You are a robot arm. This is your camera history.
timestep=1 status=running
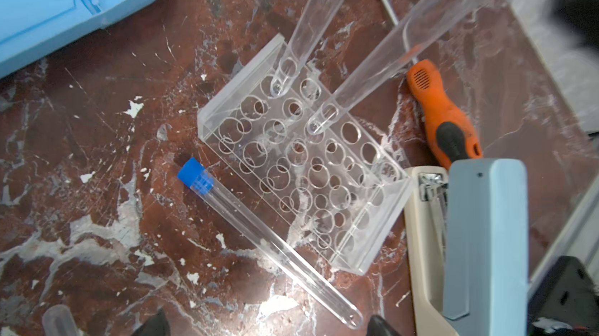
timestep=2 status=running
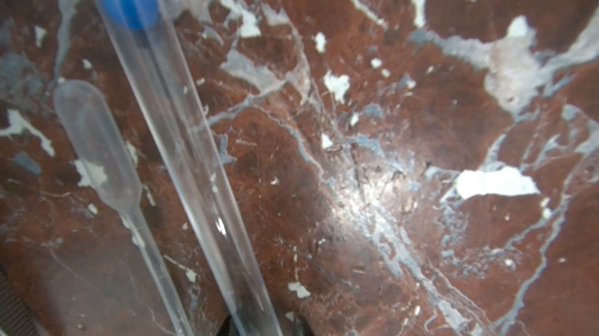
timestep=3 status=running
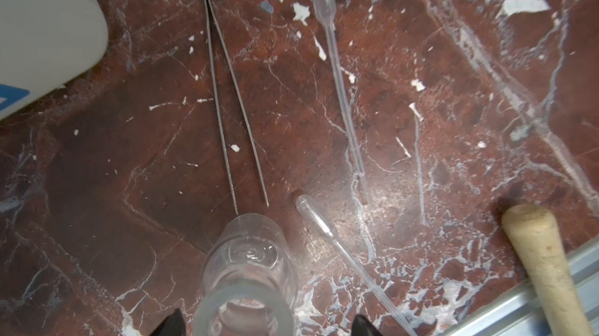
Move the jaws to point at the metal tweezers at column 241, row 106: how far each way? To aim the arm at the metal tweezers at column 241, row 106, jog it 12 mm to the left and 66 mm up.
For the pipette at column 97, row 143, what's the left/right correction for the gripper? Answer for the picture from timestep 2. The TCP must translate sideways to align with the pipette at column 97, row 143, by 52 mm to the left.
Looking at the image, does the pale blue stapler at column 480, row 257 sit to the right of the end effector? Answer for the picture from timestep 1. yes
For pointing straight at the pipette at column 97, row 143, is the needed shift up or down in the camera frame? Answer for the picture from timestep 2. In the camera picture, the jaws need to travel toward the pipette at column 97, row 143 by going up.
